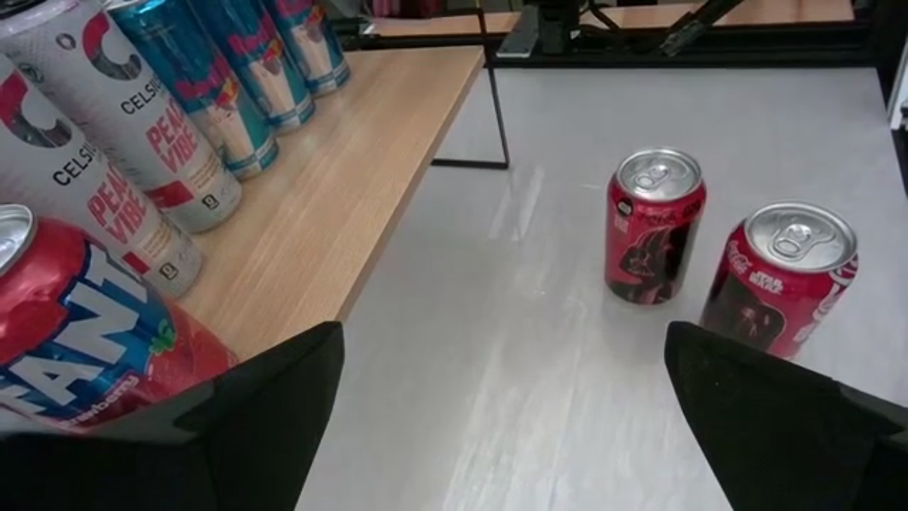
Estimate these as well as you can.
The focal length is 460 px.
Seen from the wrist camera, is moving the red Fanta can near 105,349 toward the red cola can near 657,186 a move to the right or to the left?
right
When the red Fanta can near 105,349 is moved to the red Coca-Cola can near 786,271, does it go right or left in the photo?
right
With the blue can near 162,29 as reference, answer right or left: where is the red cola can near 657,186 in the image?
right
